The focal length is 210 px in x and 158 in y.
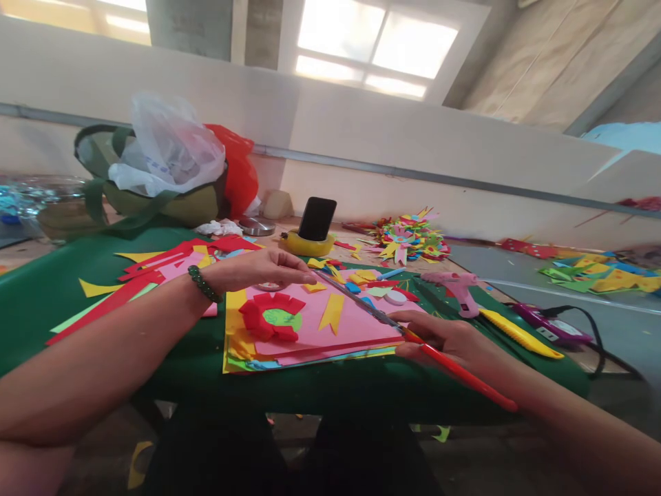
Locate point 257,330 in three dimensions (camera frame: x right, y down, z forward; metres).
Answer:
(-0.094, 0.140, 0.260)

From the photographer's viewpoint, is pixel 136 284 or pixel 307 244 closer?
pixel 136 284

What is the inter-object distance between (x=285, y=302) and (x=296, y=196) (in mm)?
546

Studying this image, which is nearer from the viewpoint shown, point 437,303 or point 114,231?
point 114,231

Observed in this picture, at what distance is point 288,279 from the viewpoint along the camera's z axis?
0.234 metres

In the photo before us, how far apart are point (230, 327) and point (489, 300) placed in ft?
1.829

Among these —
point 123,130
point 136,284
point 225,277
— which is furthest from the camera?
point 123,130

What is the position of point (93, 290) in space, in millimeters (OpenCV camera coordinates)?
(-327, 77, 240)

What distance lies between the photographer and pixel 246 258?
8.78 inches

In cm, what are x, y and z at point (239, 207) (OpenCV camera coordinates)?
(-27.7, -16.2, 61.2)

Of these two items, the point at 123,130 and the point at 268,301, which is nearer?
the point at 268,301

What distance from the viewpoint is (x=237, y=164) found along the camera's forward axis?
446 mm

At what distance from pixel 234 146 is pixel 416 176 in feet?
1.828

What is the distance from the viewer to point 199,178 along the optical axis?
1.270 ft

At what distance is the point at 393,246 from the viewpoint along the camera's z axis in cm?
68.2

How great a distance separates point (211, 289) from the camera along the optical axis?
0.201 metres

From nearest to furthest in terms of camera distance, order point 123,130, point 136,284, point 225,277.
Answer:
1. point 225,277
2. point 136,284
3. point 123,130

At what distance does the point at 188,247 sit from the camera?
1.316ft

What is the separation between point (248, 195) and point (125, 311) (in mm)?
491

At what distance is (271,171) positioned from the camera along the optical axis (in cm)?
66.8

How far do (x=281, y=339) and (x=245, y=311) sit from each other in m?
0.076

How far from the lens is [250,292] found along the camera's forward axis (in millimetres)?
336

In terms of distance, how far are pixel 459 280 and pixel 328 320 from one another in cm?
28.1
